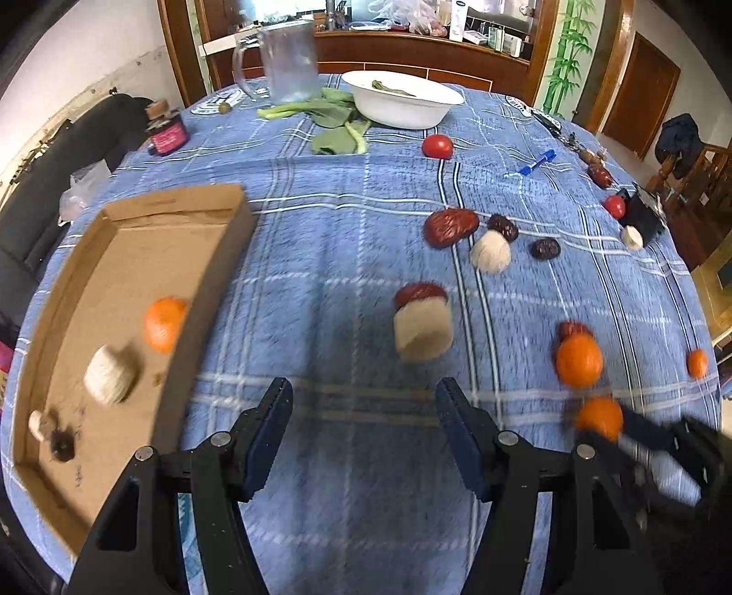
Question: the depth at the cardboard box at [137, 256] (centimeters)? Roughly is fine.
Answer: Approx. 20 cm

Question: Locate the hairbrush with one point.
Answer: Not in this picture

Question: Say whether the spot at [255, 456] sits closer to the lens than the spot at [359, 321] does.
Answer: Yes

